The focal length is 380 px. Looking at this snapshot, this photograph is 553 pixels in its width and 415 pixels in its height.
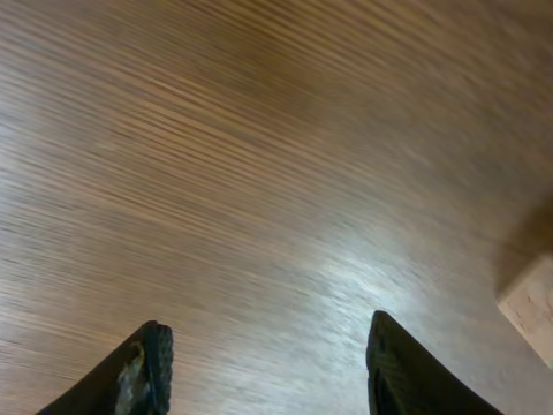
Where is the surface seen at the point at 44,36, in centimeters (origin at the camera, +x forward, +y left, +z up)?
(10.0, 6.5, 4.8)

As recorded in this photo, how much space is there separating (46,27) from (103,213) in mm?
59

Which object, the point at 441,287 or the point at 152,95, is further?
the point at 441,287

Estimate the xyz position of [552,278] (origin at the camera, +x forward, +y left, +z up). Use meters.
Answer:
(0.144, -0.103, -0.026)

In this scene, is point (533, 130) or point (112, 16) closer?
point (112, 16)

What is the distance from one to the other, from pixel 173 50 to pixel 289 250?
78mm

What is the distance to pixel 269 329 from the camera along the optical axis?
15.8 centimetres

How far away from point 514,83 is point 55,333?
7.56 inches

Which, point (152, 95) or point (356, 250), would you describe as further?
point (356, 250)

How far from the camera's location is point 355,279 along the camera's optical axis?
5.84 inches

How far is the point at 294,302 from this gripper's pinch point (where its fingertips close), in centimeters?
5.9

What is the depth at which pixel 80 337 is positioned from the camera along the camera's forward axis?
0.505ft

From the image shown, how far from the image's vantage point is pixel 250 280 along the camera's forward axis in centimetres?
14.5

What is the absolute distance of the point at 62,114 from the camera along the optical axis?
111 mm

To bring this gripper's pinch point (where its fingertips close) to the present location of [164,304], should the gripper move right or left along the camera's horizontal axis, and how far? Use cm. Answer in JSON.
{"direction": "left", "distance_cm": 3.9}

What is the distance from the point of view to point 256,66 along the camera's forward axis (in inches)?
4.28

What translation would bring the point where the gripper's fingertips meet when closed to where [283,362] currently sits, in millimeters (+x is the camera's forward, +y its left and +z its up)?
(73, -9, -36)

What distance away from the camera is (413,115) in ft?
0.391

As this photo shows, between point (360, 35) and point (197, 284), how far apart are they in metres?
0.103

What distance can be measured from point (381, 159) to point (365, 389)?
117mm

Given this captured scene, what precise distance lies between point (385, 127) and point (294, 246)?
0.170ft

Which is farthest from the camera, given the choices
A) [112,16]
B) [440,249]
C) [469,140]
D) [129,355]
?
[440,249]

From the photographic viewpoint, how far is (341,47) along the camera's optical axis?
4.26 inches

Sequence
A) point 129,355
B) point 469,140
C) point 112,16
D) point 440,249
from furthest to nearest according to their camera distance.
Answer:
point 440,249, point 469,140, point 112,16, point 129,355

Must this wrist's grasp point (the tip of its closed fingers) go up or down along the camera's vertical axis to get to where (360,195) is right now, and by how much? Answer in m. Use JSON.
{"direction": "up", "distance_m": 0.038}

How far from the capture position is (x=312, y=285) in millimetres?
148

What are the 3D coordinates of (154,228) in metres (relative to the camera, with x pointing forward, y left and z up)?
(0.132, 0.044, -0.008)
